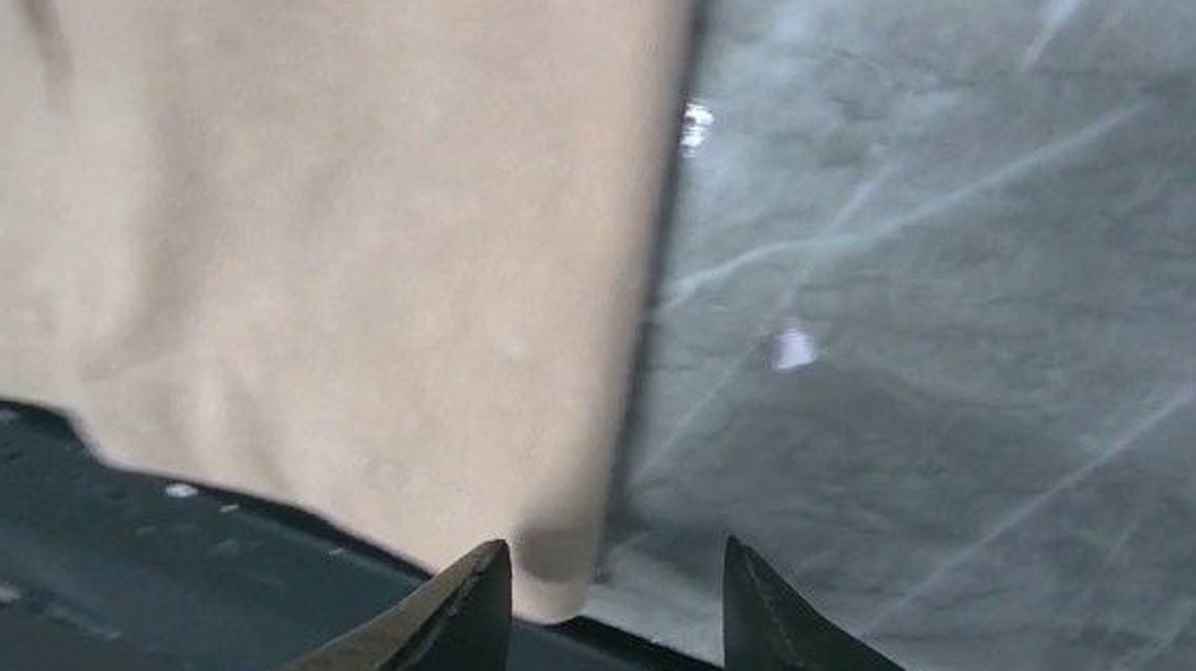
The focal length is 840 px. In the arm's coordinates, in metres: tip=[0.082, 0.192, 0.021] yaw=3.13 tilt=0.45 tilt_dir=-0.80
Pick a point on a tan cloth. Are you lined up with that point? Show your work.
Tan cloth: pixel (302, 217)
Where the gripper would land: (637, 523)
Error right in the image ≈ -0.061 m
Error up in the image ≈ 0.054 m
Image right, in the arm's axes = (cos(yaw), sin(yaw)) = (cos(3.13), sin(3.13)) = (-1.000, 0.012)
Image up, in the arm's axes = (-sin(yaw), cos(yaw)) = (-0.012, -1.000)
Move = error right * image right + error up * image up = -0.061 * (-1.000, 0.012) + 0.054 * (-0.012, -1.000) = (0.060, -0.055) m
Target = tip + move = (0.082, 0.192) + (0.060, -0.055) = (0.142, 0.137) m
Distance to move = sqrt(0.060^2 + (-0.055)^2) = 0.081 m
Lined up (within 0.02 m)? 0.081 >= 0.02, so no
